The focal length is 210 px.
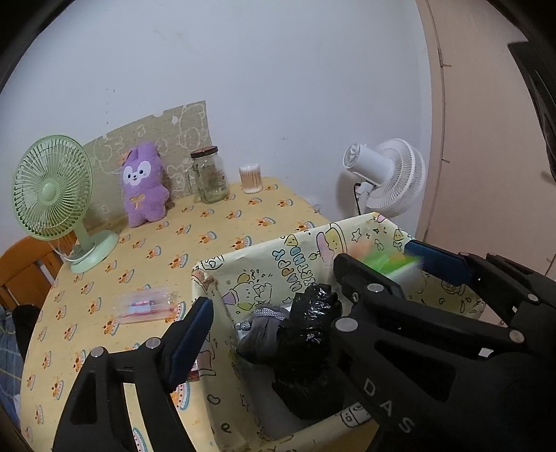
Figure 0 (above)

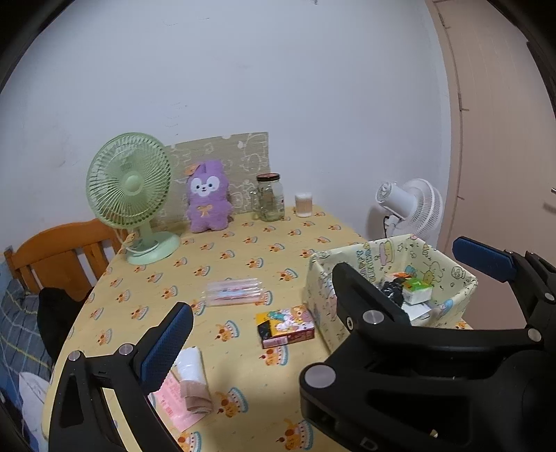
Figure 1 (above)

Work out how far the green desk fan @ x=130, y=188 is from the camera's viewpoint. 36.1 cm.
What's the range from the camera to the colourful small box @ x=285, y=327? 27.2 cm.
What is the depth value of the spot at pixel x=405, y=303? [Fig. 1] 26.9 cm.
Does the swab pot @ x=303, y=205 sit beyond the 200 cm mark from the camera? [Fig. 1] No.
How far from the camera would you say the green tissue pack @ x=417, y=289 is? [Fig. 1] 26.0 cm.
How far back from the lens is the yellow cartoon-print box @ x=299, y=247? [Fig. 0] 19.9 cm.
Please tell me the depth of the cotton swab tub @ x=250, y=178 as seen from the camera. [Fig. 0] 54.7 cm.
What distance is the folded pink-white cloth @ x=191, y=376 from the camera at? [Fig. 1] 20.4 cm.
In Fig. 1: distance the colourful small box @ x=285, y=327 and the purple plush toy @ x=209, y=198 46.5 cm.
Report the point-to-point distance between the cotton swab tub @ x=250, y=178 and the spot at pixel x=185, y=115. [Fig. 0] 28.3 cm.
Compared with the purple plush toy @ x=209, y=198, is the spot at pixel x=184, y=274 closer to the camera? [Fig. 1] Yes.
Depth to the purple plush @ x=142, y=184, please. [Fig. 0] 45.5 cm.
